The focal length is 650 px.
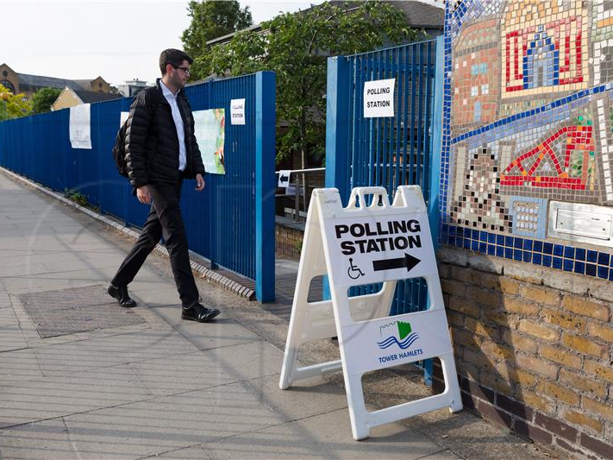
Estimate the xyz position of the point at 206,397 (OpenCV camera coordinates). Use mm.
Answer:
(-612, 1022, 3993)

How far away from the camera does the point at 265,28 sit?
14.1 meters

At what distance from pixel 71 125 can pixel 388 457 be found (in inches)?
524

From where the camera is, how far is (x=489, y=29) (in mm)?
3542

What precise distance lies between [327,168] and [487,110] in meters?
1.66

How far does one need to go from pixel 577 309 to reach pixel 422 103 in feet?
5.49

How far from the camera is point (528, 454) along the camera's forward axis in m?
3.31

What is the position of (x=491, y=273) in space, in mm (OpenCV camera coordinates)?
(1024, 238, 3632)

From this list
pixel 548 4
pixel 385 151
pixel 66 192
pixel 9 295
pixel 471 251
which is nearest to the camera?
pixel 548 4

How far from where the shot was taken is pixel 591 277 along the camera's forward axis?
3.09 meters

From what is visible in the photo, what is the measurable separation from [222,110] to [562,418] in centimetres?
469

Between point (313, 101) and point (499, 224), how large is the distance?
37.0ft

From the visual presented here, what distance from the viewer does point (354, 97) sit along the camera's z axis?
4782 millimetres

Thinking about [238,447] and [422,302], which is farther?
[422,302]

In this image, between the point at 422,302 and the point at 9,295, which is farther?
the point at 9,295

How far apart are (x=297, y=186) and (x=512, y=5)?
8.47 metres

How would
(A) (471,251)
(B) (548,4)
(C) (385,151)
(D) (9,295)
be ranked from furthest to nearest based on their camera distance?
(D) (9,295), (C) (385,151), (A) (471,251), (B) (548,4)

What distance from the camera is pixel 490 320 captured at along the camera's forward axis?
12.0 ft

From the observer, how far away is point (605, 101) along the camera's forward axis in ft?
9.73

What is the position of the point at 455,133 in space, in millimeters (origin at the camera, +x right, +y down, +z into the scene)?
(865, -560, 3810)

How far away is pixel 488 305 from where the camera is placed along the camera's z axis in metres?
3.67

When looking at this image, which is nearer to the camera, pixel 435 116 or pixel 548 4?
pixel 548 4

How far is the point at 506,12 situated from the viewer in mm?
3439
